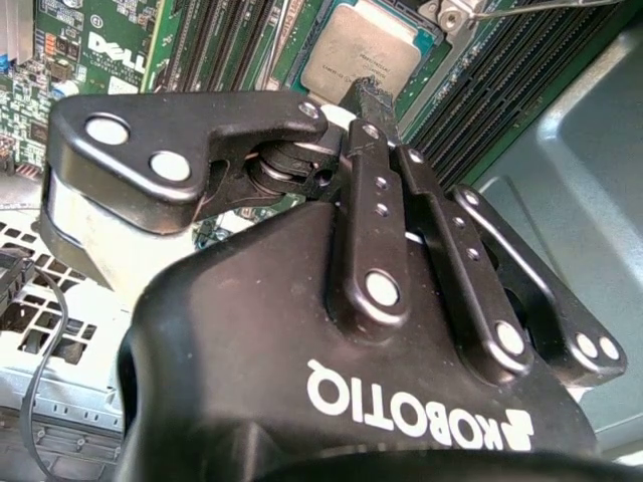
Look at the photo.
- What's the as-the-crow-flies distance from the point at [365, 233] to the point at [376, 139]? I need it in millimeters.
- 47 mm
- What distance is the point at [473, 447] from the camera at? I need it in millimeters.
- 56 mm
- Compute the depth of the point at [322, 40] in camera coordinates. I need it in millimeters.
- 168 mm
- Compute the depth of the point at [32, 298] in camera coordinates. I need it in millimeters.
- 244 mm
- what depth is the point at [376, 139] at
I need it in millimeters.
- 109 mm
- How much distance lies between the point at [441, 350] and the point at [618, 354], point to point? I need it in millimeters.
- 50 mm
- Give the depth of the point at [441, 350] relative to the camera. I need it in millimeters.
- 67 mm
